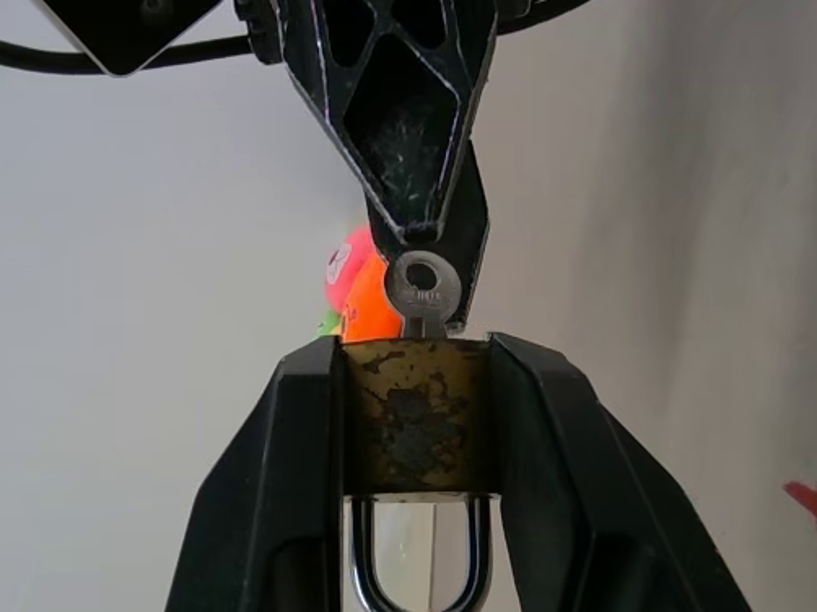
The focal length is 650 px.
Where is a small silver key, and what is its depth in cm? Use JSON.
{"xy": [423, 288], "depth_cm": 9.7}
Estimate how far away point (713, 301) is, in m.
0.172
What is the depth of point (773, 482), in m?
0.141
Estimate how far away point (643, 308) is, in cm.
20.2
